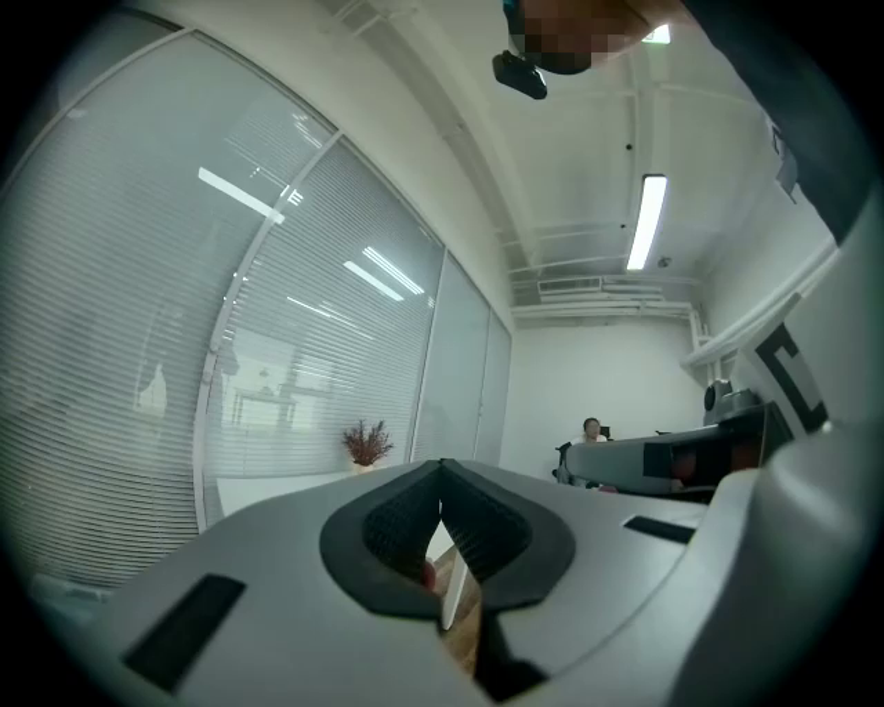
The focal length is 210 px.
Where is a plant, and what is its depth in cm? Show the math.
Location: (366, 448)
Endpoints: (349, 452), (384, 431)
Size in the image = √((384 - 349)² + (452 - 431)²) = 41 px
Actual size ≈ 17.0 cm
Depth = focal length × actual size / size in the image = 210 × 17.0 / 41 = 87.1 cm
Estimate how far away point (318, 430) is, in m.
0.779
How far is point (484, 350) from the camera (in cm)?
224.8
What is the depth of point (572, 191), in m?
1.750
